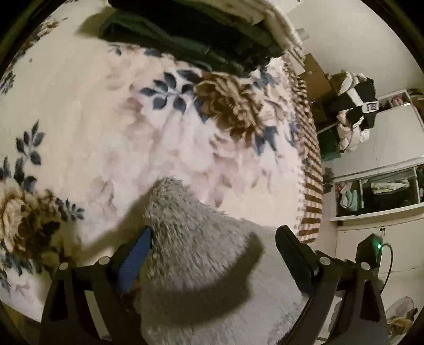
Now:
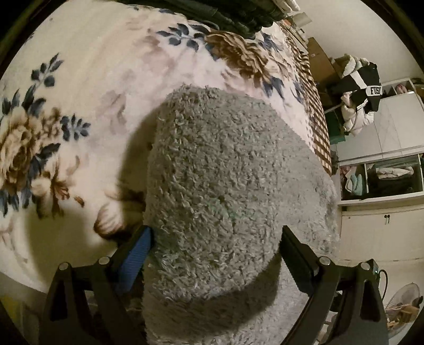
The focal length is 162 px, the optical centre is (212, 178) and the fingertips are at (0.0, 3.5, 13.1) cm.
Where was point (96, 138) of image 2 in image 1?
[91, 222]
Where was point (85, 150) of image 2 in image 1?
[84, 231]
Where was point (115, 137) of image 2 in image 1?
[109, 223]
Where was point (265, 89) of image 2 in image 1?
[257, 145]
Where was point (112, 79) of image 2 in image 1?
[97, 163]
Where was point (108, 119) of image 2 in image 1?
[100, 206]
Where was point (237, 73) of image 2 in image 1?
[227, 135]
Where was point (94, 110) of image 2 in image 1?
[85, 196]
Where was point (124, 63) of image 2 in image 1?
[106, 140]
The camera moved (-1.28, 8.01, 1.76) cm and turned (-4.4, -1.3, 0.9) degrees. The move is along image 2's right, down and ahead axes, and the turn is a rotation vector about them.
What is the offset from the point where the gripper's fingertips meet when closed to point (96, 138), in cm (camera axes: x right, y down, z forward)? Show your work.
Same point in image 1: (91, 222)
Lens distortion: too large to triangulate
Depth by eye ≈ 12.4 cm
Right of the camera ≈ -11.3 cm
Down from the camera ≈ -3.9 cm
From the fingertips = (right, down, depth) − fingertips = (-11.3, -3.9, 12.4) − (0.0, 3.5, 13.1) = (-11.3, -7.4, -0.7) cm
Would closing now pinch that exact spot? no
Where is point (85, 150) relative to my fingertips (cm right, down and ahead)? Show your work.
Same point in image 1: (84, 231)
Lens distortion: too large to triangulate
Depth by eye ≈ 12.0 cm
Right of the camera ≈ -12.4 cm
Down from the camera ≈ -2.8 cm
From the fingertips = (right, down, depth) − fingertips = (-12.4, -2.8, 12.0) − (0.0, 3.5, 13.1) = (-12.4, -6.3, -1.1) cm
Would closing now pinch that exact spot? no
